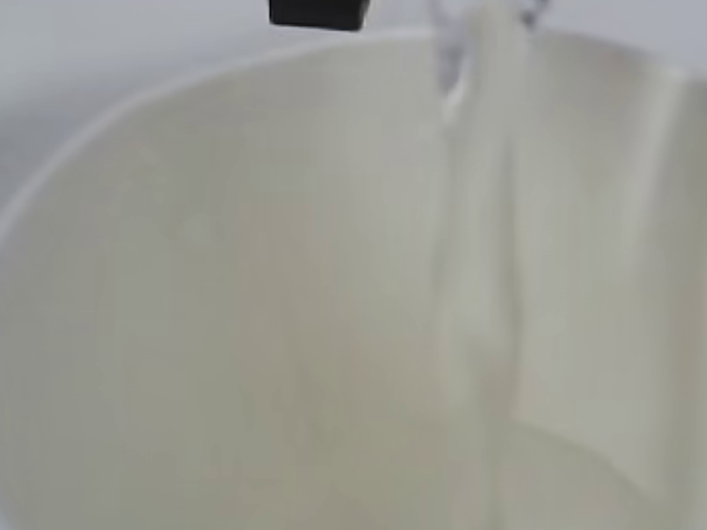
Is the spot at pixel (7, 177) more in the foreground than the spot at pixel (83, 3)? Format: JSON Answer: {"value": true}
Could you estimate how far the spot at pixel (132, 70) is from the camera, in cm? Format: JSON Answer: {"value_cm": 47.3}
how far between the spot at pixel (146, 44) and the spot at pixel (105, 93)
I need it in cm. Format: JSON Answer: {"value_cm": 4.6}
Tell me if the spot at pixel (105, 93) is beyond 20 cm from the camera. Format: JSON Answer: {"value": true}
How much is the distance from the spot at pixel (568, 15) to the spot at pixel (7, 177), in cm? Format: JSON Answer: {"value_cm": 25.2}
